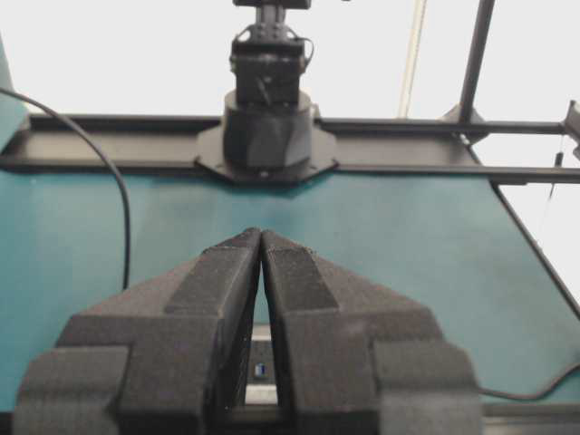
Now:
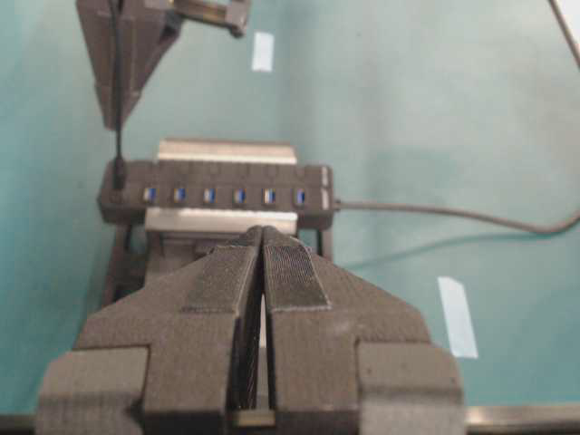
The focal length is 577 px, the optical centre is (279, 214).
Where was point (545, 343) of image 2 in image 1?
out of view
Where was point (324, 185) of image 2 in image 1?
hidden
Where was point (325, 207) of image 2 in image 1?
hidden
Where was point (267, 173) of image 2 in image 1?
[258, 349]
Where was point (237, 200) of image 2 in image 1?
hidden
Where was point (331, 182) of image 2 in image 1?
hidden
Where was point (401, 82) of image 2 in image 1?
[378, 271]
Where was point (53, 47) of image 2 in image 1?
[66, 252]
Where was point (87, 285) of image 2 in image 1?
out of view
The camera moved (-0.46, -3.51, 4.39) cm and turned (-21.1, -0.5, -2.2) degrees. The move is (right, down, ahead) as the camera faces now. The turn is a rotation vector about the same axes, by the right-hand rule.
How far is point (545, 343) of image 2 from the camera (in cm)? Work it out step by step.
Same point in image 1: out of view, so can't triangulate
Depth ~ 40.5 cm
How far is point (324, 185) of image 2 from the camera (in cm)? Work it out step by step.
Same point in image 1: hidden, so can't triangulate
Depth ~ 40.9 cm
